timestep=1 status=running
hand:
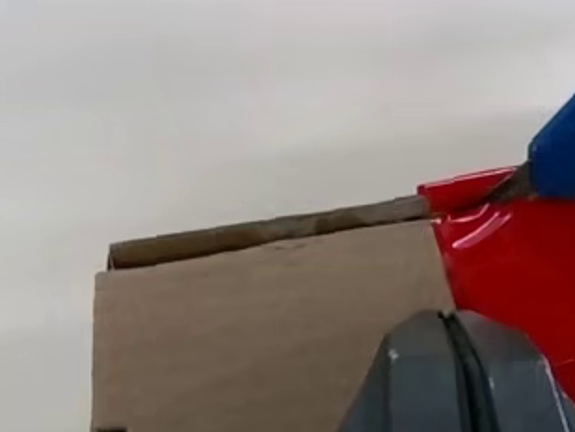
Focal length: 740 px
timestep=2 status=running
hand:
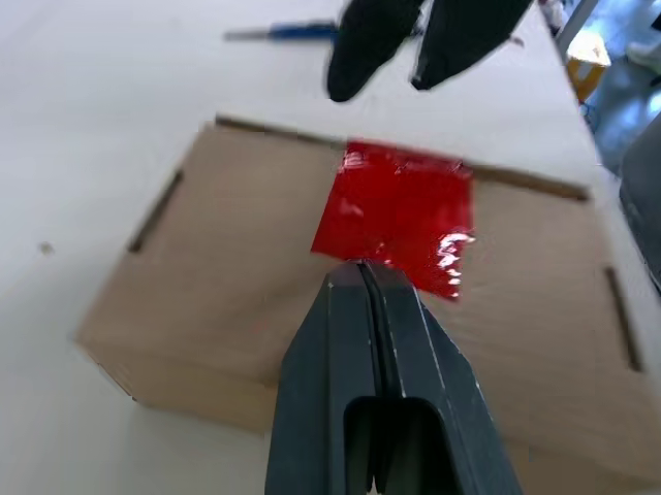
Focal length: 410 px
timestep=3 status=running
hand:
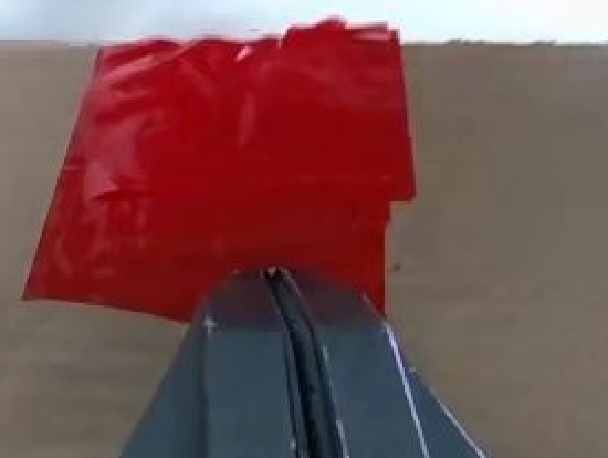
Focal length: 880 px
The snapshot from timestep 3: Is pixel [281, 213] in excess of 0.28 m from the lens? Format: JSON {"answer": false}
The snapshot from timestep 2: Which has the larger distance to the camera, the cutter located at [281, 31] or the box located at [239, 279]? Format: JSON {"answer": "cutter"}
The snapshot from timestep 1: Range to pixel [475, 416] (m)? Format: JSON {"answer_m": 0.064}
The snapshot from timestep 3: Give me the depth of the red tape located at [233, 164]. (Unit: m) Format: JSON {"answer_m": 0.118}
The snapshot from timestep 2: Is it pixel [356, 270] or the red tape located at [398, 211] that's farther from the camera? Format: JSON {"answer": "red tape located at [398, 211]"}
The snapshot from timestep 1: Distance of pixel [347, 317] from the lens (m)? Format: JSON {"answer_m": 0.108}
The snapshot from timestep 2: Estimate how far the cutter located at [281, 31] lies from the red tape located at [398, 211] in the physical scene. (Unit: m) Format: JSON {"answer_m": 0.242}
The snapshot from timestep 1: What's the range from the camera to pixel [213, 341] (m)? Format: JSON {"answer_m": 0.108}
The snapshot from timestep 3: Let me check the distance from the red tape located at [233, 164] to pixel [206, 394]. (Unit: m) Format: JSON {"answer_m": 0.055}
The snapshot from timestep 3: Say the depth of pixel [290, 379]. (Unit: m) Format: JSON {"answer_m": 0.070}
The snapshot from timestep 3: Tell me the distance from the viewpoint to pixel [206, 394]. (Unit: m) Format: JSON {"answer_m": 0.067}
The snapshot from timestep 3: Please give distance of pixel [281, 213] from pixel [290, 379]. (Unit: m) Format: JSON {"answer_m": 0.045}
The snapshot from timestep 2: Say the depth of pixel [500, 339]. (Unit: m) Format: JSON {"answer_m": 0.097}
